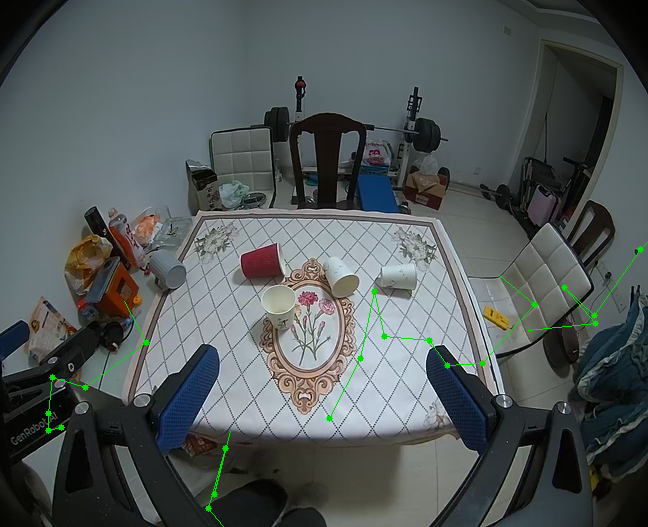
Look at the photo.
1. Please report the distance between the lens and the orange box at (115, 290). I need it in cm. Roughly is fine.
50
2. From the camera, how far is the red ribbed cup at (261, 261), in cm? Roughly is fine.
60
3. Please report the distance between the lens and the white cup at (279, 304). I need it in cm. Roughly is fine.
52
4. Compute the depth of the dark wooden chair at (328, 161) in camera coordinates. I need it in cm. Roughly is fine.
129
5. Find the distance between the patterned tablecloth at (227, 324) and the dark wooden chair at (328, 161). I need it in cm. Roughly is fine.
107
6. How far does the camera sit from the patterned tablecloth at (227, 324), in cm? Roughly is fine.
56
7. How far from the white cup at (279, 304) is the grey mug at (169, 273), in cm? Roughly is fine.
32
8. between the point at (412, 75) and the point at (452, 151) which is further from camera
point at (452, 151)
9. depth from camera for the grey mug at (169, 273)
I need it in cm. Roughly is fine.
57
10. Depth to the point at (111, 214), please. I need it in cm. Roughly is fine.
51
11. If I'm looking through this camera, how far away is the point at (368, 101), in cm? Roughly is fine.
186
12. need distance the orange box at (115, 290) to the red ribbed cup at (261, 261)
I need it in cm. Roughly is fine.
42
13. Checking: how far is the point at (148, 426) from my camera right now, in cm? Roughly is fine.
6
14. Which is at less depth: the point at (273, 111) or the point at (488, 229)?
point at (273, 111)
